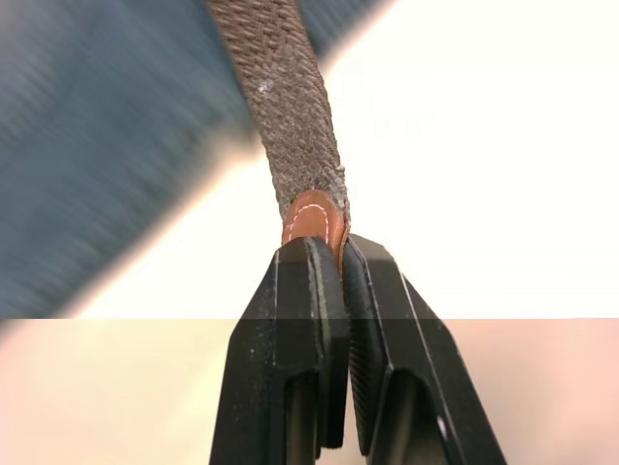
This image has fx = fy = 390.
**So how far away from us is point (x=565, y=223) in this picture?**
Roughly 198 millimeters from the viewpoint.

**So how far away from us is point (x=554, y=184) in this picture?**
Roughly 199 millimeters from the viewpoint.

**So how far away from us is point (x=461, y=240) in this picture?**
Roughly 207 millimeters from the viewpoint.

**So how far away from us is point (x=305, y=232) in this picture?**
Roughly 87 millimeters from the viewpoint.

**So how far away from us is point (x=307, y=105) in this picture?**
Roughly 113 millimeters from the viewpoint.

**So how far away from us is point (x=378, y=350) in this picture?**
Roughly 61 millimeters from the viewpoint.

